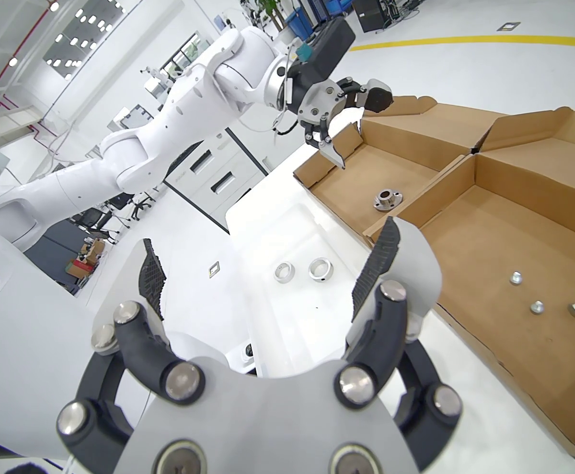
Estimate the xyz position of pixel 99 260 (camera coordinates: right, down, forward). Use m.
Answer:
(-3.554, 0.460, 4.050)

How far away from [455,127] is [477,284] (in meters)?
0.318

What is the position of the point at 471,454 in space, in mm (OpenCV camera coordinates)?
(197, 232, 237)

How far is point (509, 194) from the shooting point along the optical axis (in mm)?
349

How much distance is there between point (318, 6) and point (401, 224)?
5.859 metres

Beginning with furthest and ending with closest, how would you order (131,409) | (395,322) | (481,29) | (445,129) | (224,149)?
(481,29), (224,149), (445,129), (131,409), (395,322)

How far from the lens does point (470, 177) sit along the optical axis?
1.285 feet

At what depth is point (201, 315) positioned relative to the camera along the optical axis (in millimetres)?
1683

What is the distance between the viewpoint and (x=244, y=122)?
3.061 ft

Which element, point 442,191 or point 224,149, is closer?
point 442,191

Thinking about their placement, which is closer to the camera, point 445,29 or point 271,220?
point 271,220

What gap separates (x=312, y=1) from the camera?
3.956 meters

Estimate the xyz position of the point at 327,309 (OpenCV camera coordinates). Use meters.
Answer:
(0.066, 0.132, 0.427)

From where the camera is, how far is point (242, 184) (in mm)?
1079

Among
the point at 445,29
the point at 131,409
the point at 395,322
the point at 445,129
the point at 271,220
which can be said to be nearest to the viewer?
the point at 395,322

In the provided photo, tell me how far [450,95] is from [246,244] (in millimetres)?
1826

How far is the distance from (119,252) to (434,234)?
182.42 inches

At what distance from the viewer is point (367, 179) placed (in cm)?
55.3

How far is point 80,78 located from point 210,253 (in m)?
5.217

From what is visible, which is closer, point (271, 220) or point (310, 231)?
point (310, 231)

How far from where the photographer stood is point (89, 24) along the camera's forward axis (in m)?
3.642

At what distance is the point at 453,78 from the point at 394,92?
443 millimetres

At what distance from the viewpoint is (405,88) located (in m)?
1.870
